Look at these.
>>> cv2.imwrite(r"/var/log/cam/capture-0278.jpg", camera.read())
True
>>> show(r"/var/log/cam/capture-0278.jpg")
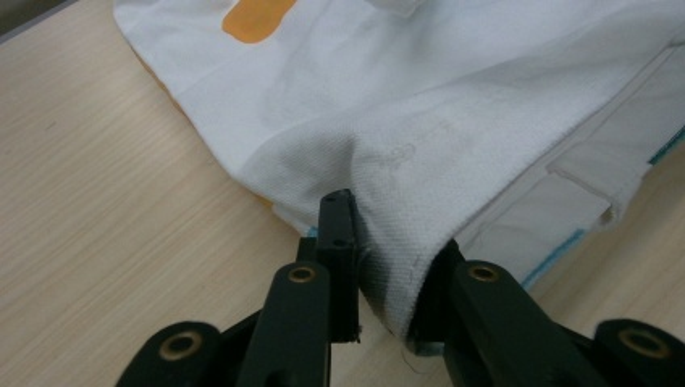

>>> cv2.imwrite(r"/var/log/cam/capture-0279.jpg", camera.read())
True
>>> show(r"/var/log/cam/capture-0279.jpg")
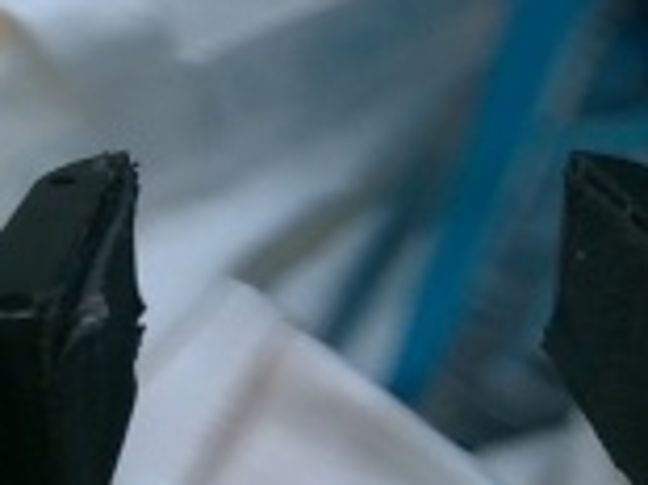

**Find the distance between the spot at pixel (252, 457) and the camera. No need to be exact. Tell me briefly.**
Looks like 22 cm.

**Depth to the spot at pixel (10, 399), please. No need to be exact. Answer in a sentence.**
The spot at pixel (10, 399) sits about 7 cm away.

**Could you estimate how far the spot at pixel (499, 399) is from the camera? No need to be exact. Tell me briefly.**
22 cm or so.

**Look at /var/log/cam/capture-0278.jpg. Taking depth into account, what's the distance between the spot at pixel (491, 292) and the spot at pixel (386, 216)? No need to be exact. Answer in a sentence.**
It comes to 3 cm.

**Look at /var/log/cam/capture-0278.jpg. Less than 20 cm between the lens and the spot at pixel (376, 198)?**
Yes

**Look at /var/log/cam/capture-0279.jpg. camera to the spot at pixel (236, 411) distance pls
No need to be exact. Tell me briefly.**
Roughly 22 cm from the viewpoint.

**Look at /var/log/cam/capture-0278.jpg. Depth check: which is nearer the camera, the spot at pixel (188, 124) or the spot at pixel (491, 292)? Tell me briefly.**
The spot at pixel (491, 292), it seems.

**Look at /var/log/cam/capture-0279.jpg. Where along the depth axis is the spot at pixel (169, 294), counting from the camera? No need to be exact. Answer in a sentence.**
The depth is 24 cm.

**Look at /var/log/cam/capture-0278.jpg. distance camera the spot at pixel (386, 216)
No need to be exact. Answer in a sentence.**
It's roughly 9 cm from the lens.

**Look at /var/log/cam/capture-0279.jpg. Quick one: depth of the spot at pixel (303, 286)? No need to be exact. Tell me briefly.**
Maybe 25 cm.

